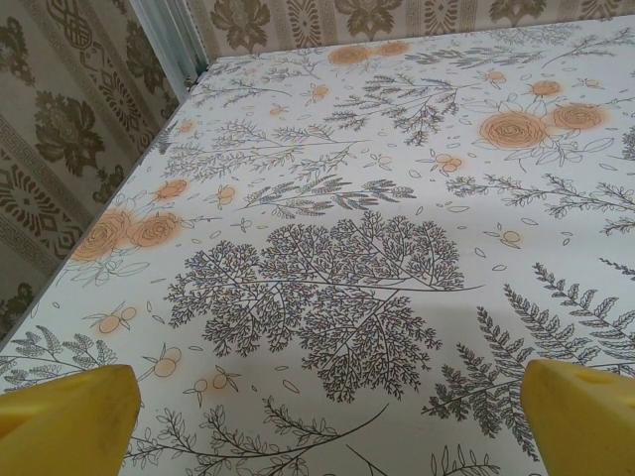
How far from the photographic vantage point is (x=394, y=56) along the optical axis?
1.144ft

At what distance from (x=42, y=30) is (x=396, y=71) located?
0.288 metres

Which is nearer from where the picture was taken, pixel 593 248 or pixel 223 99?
pixel 593 248

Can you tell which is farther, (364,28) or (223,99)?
(364,28)

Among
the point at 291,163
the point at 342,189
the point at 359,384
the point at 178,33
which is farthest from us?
the point at 178,33

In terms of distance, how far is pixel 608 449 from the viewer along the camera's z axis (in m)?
0.066

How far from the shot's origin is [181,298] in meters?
0.210

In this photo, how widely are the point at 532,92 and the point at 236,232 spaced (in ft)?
0.756

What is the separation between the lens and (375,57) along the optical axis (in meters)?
0.354

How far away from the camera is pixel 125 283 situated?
0.225m

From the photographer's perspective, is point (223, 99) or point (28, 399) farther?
point (223, 99)

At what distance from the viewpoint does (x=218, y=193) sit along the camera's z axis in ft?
0.865

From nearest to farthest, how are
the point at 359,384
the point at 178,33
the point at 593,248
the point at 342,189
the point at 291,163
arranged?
1. the point at 359,384
2. the point at 593,248
3. the point at 342,189
4. the point at 291,163
5. the point at 178,33

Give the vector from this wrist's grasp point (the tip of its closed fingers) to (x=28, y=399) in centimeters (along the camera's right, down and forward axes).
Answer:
(-5.8, -0.4, -2.1)

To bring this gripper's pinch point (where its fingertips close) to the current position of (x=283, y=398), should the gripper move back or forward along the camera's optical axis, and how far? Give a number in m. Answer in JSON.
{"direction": "forward", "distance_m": 0.070}

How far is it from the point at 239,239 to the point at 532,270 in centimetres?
15.8

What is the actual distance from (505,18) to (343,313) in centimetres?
35.4

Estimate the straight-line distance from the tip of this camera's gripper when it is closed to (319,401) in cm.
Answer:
7.5

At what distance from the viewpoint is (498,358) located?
0.159 metres

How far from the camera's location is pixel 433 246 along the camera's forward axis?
0.202m

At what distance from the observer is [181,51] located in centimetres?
43.7

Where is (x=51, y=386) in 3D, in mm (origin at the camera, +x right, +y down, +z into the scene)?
(-56, 31, 79)

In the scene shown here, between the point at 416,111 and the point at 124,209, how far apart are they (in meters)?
0.223

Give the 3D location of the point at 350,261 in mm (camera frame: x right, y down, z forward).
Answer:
(16, 12, 206)

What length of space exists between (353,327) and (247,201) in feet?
0.382

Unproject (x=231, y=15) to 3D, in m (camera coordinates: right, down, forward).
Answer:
(-0.098, -0.247, 0.423)

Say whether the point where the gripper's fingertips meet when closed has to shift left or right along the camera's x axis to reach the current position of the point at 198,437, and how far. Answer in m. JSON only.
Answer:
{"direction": "left", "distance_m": 0.053}
